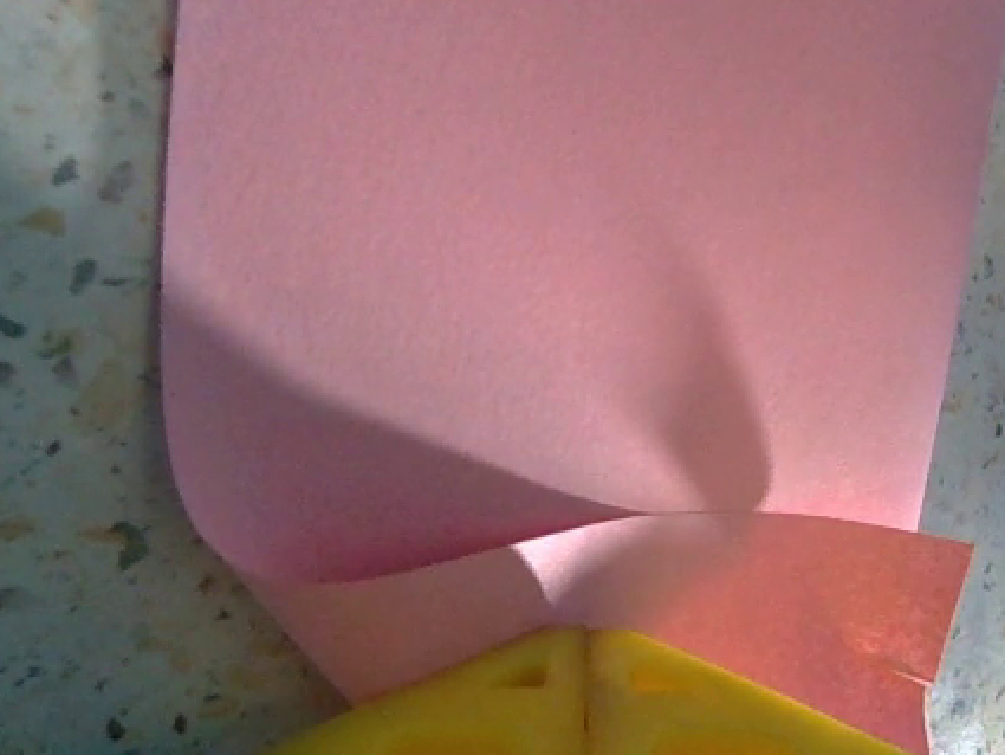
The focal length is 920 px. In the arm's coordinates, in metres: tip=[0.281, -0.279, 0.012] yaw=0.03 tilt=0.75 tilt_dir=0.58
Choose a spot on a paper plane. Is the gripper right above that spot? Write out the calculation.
Paper plane: pixel (573, 133)
Where the gripper would land: (569, 673)
Offset right in the picture ≈ -0.002 m
Offset up in the picture ≈ 0.054 m
Picture right, in the arm's axes = (cos(yaw), sin(yaw)) = (cos(0.03), sin(0.03)) = (1.000, 0.030)
Picture up, in the arm's axes = (-sin(yaw), cos(yaw)) = (-0.030, 1.000)
Move = offset right · picture right + offset up · picture up = -0.002 · (1.000, 0.030) + 0.054 · (-0.030, 1.000) = (-0.004, 0.054) m
Goal = tip + move = (0.281, -0.279) + (-0.004, 0.054) = (0.277, -0.225) m
Distance to move = √((-0.004)² + 0.054²) = 0.054 m
Lined up (within 0.02 m)? 0.054 ≥ 0.02, so no
